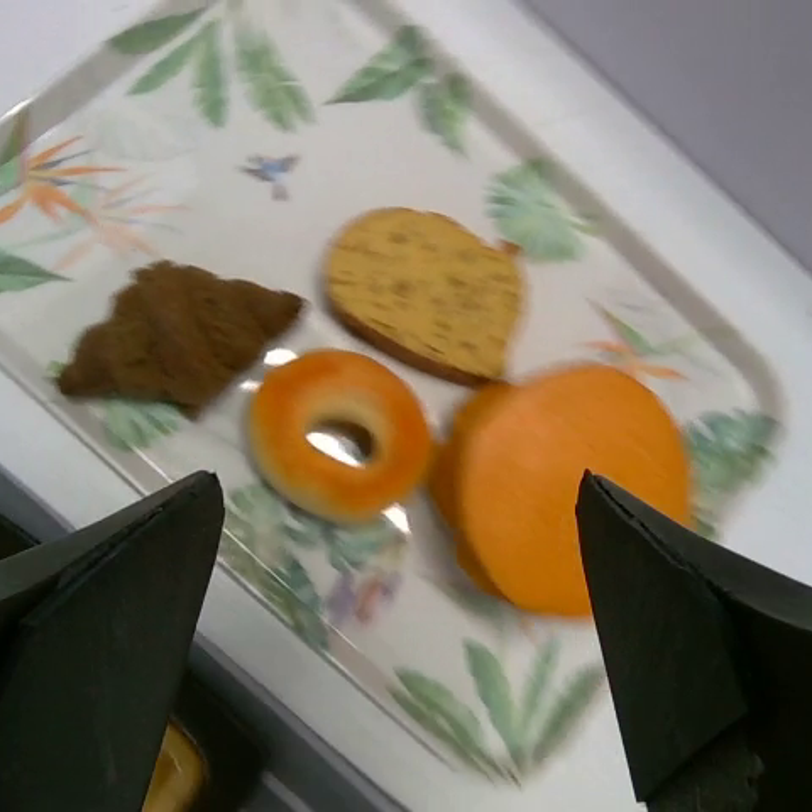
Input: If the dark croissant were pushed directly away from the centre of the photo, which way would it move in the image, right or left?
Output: Left
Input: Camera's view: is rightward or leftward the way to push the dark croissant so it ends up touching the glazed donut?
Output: Rightward
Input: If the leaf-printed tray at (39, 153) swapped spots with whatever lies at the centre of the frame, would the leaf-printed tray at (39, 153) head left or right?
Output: Right
